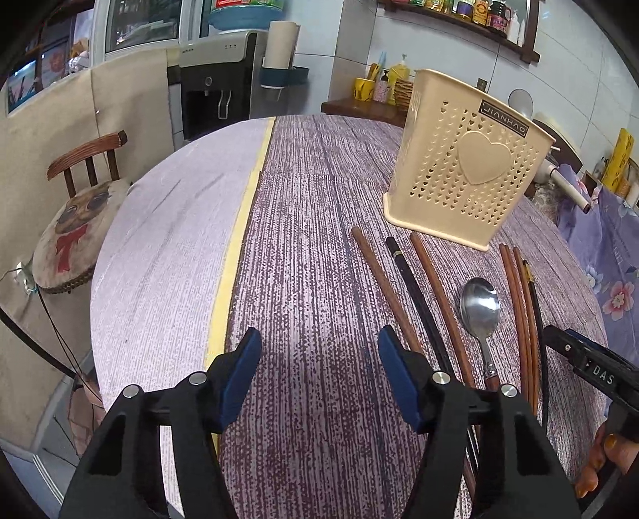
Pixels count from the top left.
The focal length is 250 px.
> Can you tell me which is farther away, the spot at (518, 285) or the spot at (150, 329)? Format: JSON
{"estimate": "spot at (518, 285)"}
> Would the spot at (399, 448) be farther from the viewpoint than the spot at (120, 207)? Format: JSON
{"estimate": false}
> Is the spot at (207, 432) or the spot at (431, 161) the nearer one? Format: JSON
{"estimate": "spot at (207, 432)"}
